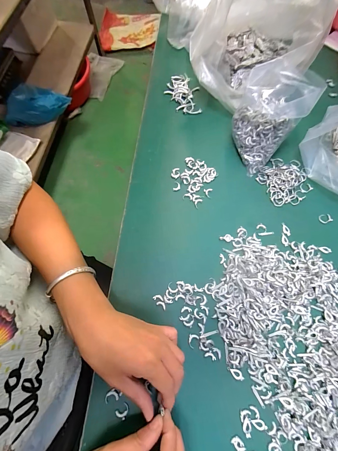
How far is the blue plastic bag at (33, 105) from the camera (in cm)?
106.5
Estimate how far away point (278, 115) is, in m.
0.31
